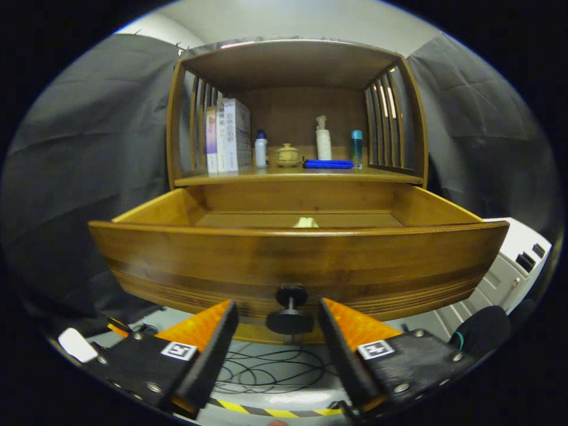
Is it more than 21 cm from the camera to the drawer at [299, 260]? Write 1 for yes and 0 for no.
0
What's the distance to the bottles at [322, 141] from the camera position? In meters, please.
About 0.575 m.
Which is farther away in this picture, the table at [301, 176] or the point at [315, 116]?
the point at [315, 116]
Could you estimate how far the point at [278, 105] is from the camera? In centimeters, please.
The camera is 61.1 cm from the point at [278, 105].
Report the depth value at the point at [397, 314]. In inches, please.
6.0 in.
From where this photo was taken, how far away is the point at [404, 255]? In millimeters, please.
Somewhere near 125 mm.
